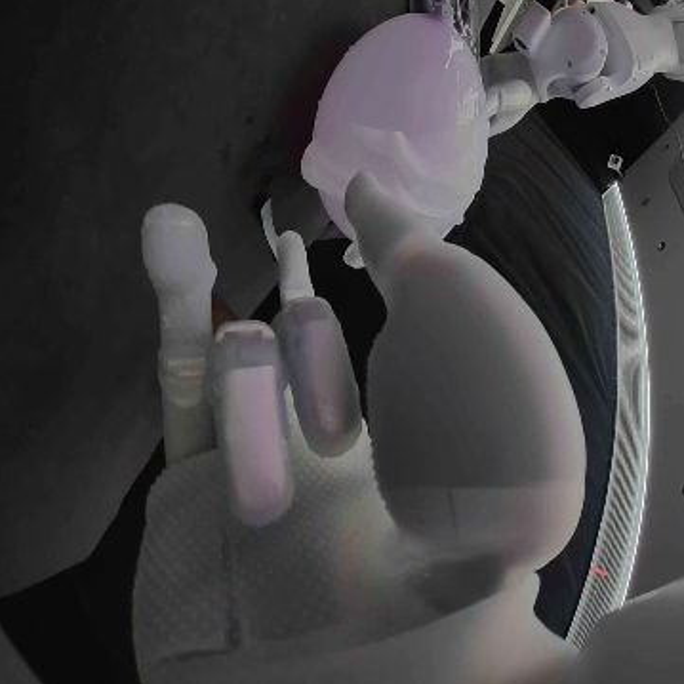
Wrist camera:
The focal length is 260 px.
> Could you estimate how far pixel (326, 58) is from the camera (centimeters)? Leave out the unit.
16.1
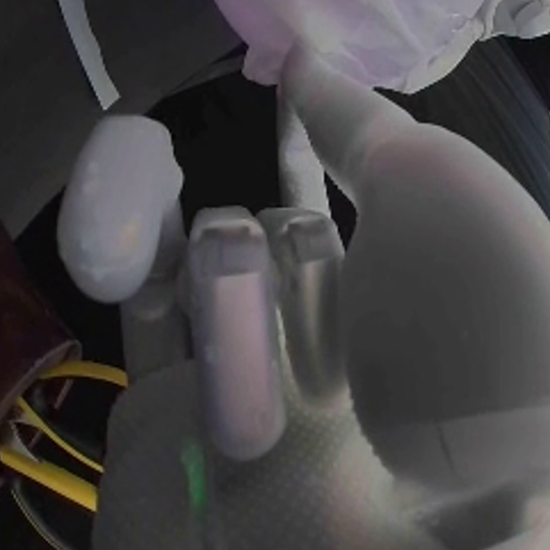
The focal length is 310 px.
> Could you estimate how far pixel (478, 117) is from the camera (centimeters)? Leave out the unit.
106.4
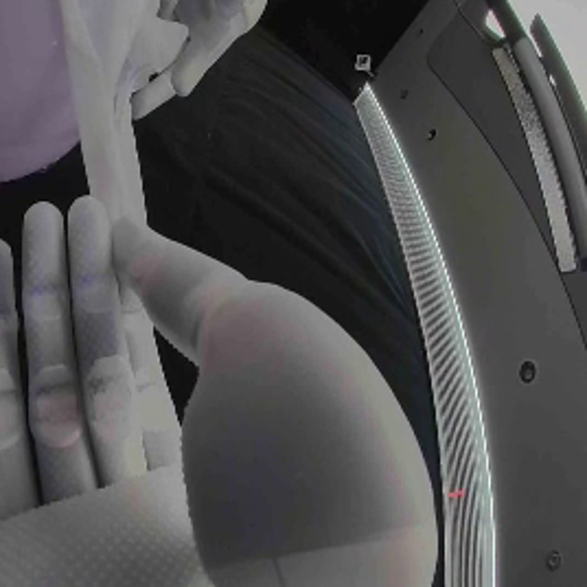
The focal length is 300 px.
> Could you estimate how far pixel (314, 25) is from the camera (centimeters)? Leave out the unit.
207.9
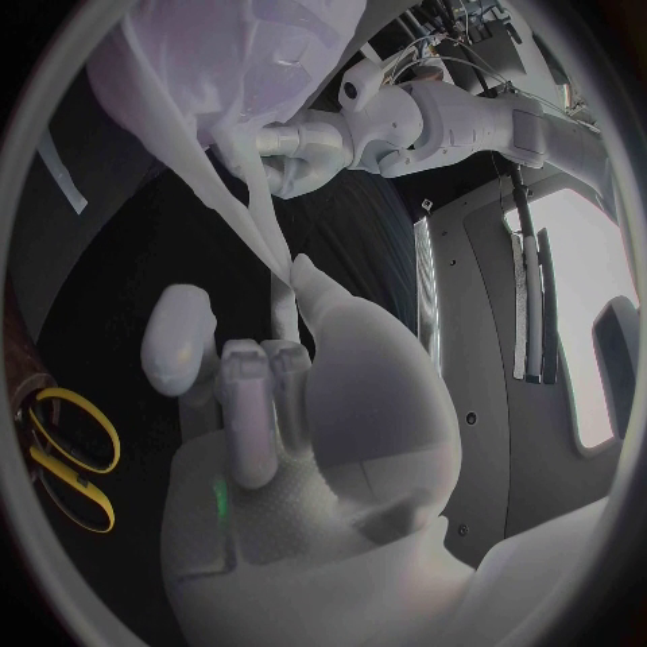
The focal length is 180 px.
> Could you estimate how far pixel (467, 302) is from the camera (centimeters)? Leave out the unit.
128.0
